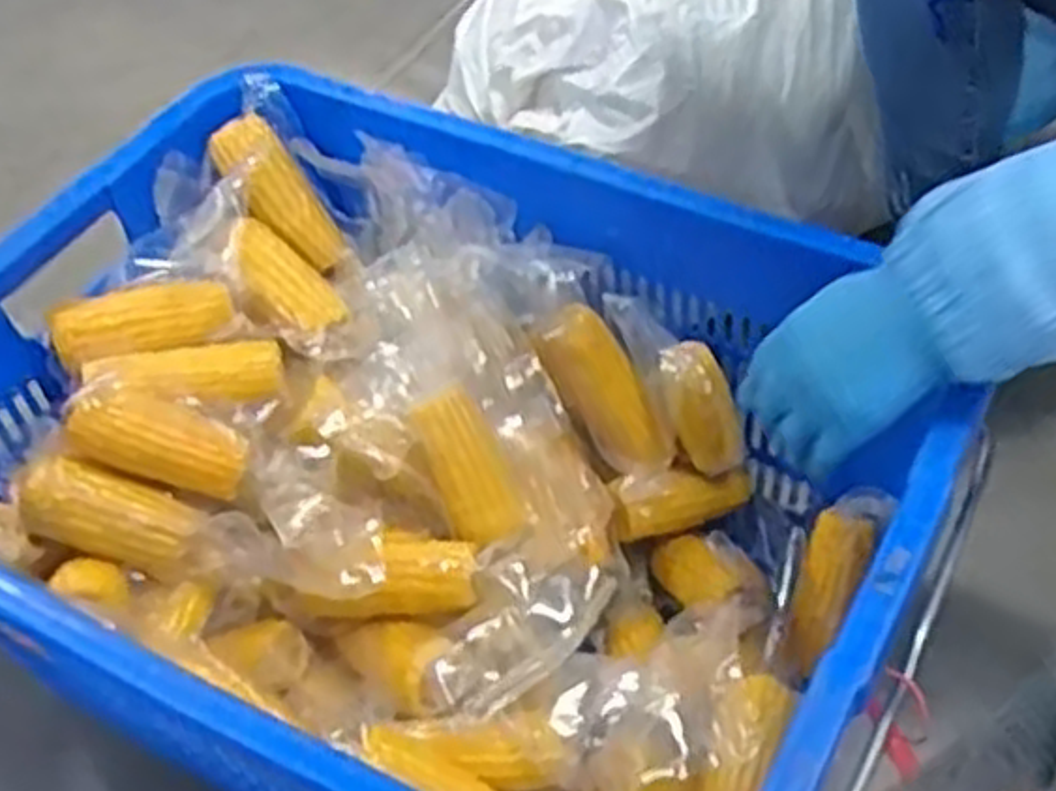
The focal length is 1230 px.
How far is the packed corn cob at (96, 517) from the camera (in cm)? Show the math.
Opposite edges: (14, 481), (194, 549)
Physical size ≈ 11.7 cm
Size in pixels = √((194 - 14)² + (549 - 481)²) = 192 px
Depth = focal length · physical size / size in pixels = 1230 · 11.7 / 192 = 75.0 cm
